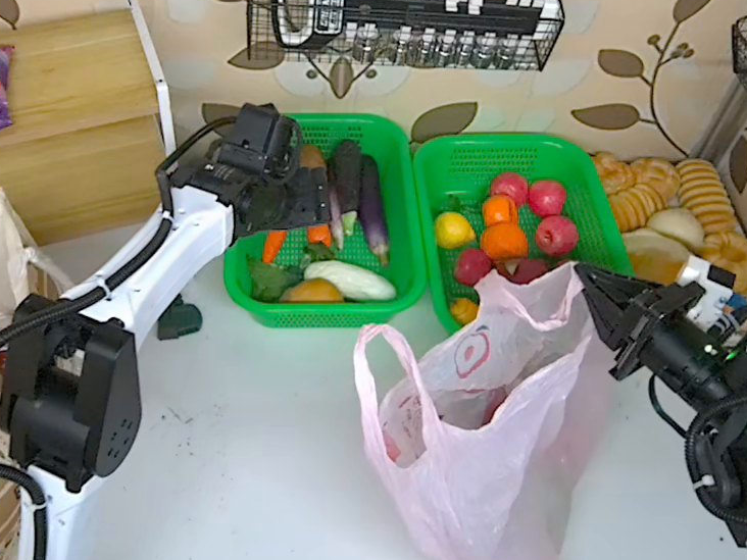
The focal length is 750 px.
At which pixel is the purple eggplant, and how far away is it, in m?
(372, 212), 1.126 m
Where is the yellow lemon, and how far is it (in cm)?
(452, 231), 108.0 cm
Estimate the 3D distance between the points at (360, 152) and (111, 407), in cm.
72.7
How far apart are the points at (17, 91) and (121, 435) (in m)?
0.466
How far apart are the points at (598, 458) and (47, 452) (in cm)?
66.6
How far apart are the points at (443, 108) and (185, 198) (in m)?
0.617
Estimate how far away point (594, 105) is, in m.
1.157
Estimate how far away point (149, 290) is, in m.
0.588
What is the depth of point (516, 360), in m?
0.836
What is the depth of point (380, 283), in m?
1.032
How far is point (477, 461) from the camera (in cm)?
70.0
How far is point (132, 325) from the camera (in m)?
0.565
